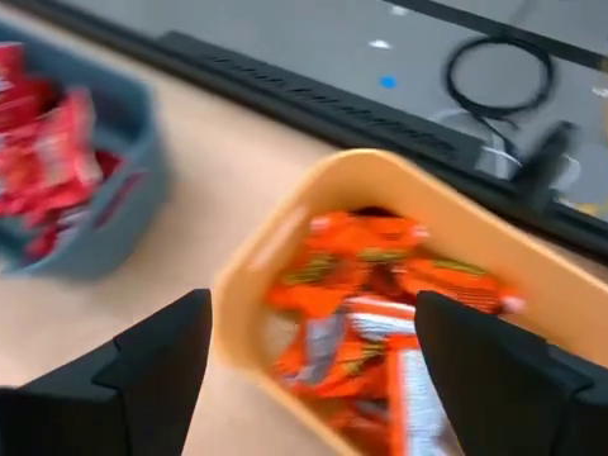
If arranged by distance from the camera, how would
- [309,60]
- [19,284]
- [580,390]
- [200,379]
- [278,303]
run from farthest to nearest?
[309,60] > [19,284] > [278,303] > [200,379] > [580,390]

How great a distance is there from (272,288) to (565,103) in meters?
1.465

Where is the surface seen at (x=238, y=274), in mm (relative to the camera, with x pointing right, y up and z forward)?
(-35, -25, 219)

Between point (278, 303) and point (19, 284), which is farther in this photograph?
point (19, 284)

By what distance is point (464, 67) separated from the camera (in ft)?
4.519

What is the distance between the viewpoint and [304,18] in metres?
1.526

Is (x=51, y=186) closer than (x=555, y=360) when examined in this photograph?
No

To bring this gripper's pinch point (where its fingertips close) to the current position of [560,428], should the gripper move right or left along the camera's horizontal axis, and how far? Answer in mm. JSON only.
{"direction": "right", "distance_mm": 34}

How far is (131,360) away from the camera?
0.209 ft

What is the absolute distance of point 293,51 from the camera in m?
1.471

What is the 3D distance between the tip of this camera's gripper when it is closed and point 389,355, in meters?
0.135

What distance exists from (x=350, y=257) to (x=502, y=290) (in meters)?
0.086

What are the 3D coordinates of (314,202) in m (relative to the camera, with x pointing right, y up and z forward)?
(0.006, 0.015, 0.245)

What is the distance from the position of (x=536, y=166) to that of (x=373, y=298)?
0.520 ft

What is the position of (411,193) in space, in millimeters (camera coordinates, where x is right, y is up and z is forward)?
(61, 20, 239)

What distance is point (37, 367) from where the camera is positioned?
26.9cm

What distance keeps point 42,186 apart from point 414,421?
270 mm

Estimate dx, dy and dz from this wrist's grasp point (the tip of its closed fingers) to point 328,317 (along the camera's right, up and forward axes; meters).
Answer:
(0.011, -0.035, 0.138)

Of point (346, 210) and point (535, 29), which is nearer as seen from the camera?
point (346, 210)

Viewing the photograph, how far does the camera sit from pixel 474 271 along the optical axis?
24.9 centimetres

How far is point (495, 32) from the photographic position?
1479 mm

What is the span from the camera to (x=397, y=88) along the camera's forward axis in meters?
1.400

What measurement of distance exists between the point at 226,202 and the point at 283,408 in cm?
15.2

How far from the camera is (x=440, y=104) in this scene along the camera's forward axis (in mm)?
1370

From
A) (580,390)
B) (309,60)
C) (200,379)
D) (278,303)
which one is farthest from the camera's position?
(309,60)

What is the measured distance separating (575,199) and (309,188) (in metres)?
1.286

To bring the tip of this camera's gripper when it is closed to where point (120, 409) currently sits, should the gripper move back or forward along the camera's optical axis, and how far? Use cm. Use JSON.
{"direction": "back", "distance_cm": 5.3}
